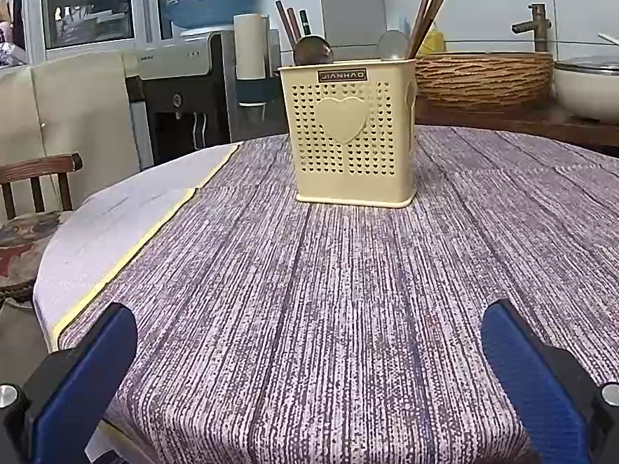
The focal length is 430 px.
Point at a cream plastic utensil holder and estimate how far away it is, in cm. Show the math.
Position in the image: (348, 110)
Edge pixels: (289, 133), (413, 133)
Size in the image = 413 - 289 = 124 px
Physical size ≈ 13.5 cm
Depth = focal length * physical size / size in the image = 430 * 13.5 / 124 = 46.8 cm
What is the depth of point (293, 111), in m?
0.469
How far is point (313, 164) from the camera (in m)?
0.484
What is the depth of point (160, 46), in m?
1.106
